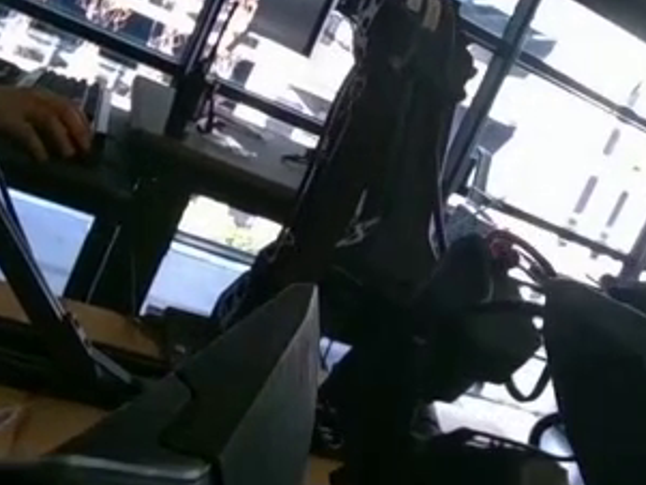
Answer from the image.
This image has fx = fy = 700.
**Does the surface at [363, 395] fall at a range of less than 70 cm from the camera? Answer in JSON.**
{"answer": true}

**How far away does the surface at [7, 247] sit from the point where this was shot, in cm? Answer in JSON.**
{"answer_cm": 53.6}

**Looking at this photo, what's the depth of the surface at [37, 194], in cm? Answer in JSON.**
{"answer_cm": 95.3}

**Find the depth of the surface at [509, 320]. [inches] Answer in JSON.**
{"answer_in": 13.6}

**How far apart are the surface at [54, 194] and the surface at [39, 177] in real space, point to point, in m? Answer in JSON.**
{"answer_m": 0.031}

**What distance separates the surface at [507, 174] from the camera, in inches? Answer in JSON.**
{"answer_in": 147.4}

